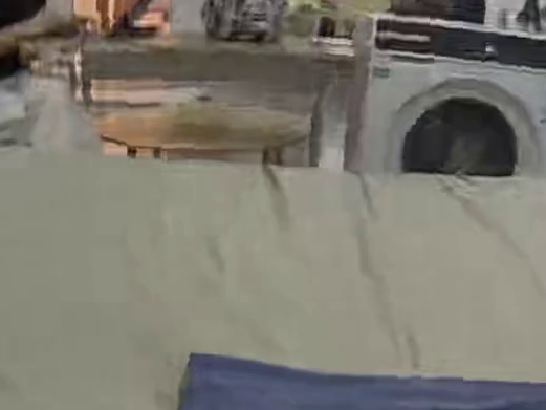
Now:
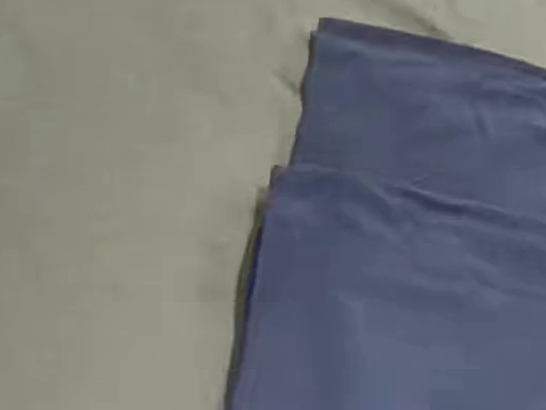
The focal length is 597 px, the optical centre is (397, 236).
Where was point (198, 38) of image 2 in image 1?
out of view
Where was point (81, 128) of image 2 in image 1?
out of view
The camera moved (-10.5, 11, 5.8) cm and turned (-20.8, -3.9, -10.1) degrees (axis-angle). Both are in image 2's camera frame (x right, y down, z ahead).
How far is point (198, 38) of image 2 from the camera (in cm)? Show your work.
Same point in image 1: out of view, so can't triangulate
Depth ≈ 32.2 cm
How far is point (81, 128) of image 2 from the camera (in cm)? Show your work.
Same point in image 1: out of view, so can't triangulate
Depth ≈ 25.5 cm
